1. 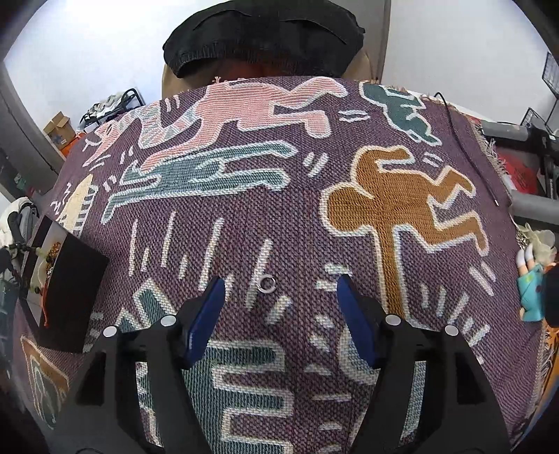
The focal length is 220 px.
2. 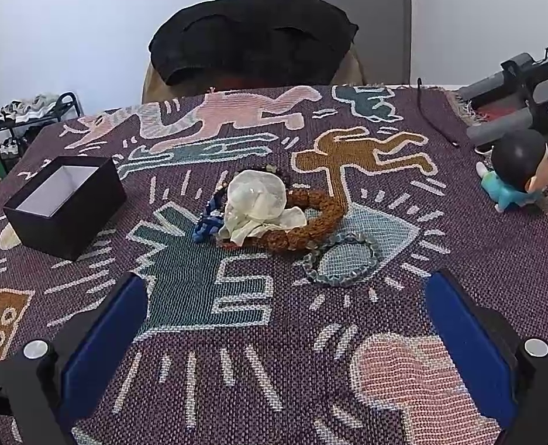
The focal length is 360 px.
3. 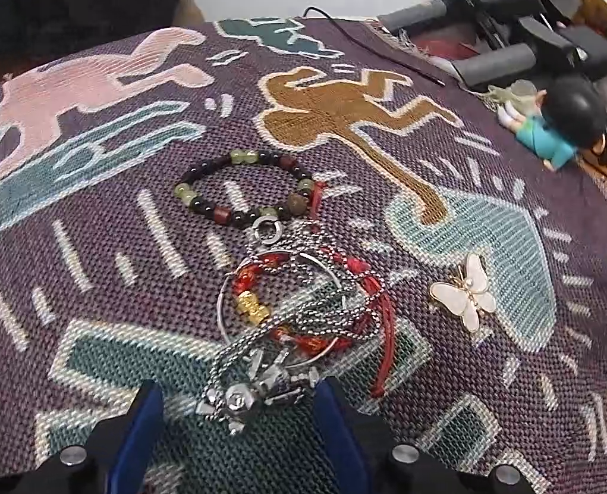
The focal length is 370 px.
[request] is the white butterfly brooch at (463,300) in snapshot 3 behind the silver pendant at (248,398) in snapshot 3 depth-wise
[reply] Yes
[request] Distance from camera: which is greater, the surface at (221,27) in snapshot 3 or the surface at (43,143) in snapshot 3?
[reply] The surface at (221,27) in snapshot 3, I'd say.
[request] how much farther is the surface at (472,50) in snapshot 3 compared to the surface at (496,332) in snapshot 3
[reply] I'd say 26.1 cm.
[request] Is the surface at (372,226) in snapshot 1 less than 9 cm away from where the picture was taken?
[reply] No
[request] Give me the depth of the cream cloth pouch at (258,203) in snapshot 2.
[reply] It's 33.8 cm away.
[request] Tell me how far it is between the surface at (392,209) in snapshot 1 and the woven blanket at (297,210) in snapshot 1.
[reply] About 8.3 cm.
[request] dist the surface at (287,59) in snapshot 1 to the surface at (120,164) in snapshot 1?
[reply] Roughly 39.2 cm.
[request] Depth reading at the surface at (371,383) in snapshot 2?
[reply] Looks like 22.8 cm.
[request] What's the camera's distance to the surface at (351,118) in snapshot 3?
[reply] Roughly 25.6 cm.
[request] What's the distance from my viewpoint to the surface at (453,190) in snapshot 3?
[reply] That's 21.7 cm.
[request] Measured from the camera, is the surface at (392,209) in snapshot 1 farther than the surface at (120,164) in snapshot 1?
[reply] No
